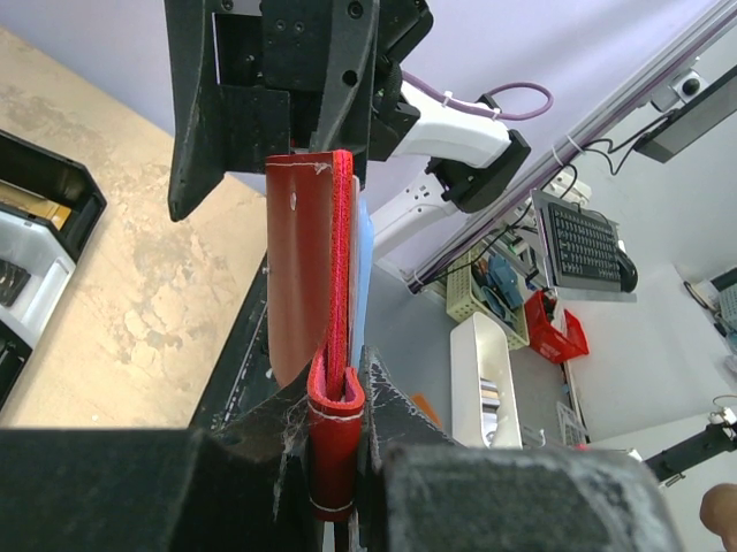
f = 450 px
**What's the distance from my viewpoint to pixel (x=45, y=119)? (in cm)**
Around 67.8 centimetres.

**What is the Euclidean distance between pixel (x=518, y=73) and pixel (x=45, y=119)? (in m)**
I'd say 0.755 metres.

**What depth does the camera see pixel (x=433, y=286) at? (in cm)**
I'd say 109.3 centimetres.

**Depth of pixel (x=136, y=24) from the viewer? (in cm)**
Close to 74.5 centimetres.

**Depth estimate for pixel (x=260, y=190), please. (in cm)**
Depth: 91.8 centimetres.

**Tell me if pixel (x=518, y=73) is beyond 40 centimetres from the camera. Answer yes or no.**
yes

